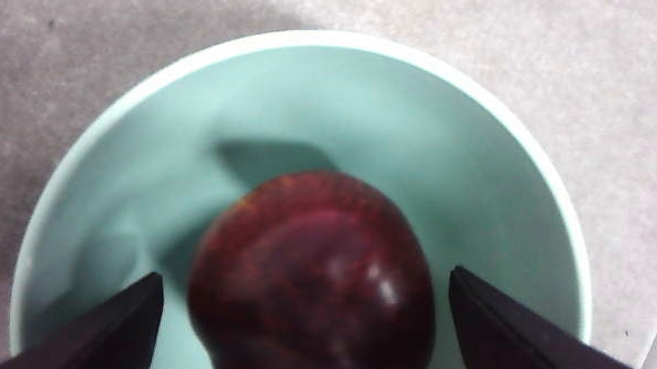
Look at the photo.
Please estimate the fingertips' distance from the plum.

1.8 centimeters

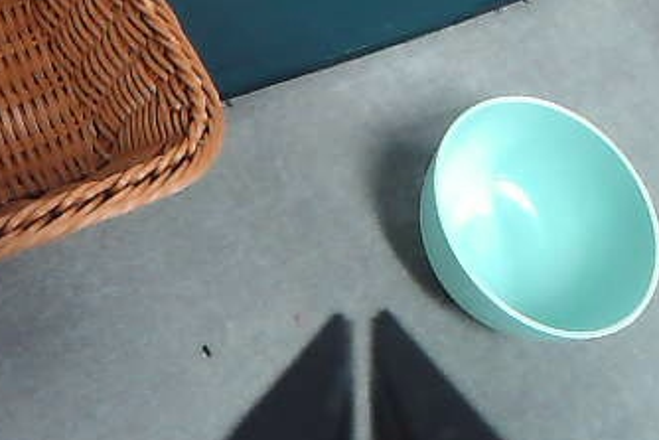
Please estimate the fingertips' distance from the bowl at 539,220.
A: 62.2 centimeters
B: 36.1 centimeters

B

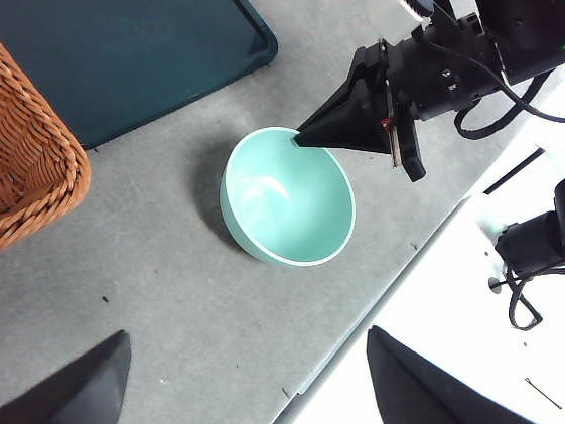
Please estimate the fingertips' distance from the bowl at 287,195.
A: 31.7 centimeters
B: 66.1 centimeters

A

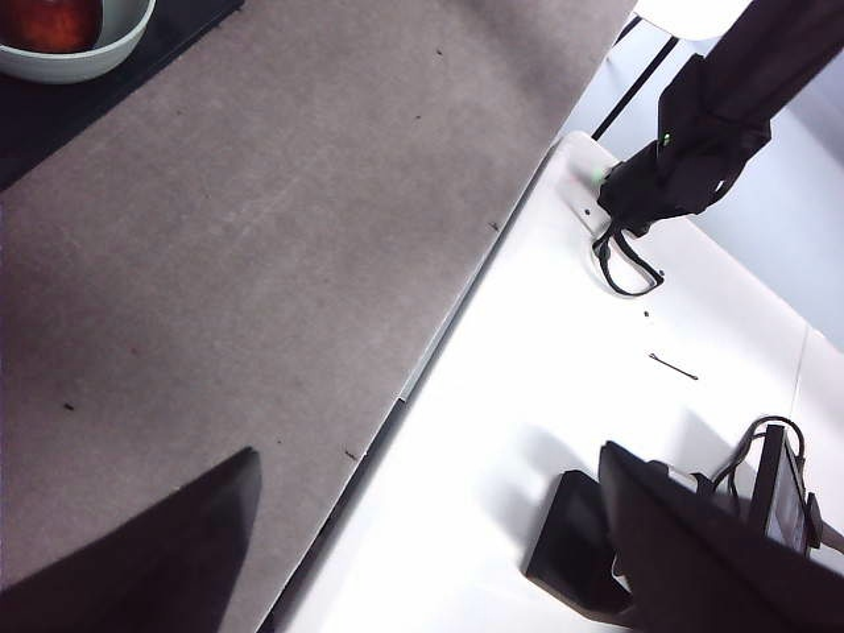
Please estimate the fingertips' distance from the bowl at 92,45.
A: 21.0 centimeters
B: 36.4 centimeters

B

